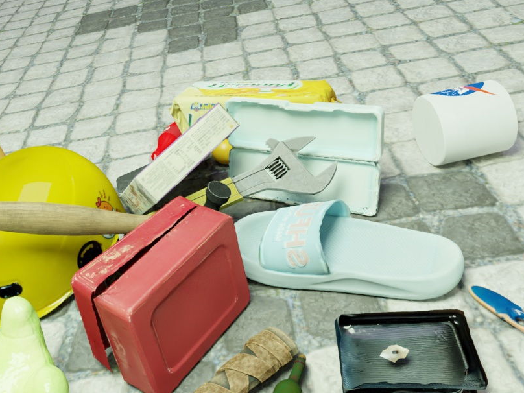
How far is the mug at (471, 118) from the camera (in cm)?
77.0
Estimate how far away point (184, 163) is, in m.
0.737
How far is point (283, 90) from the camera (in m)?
0.850
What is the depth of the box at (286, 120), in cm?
74.0
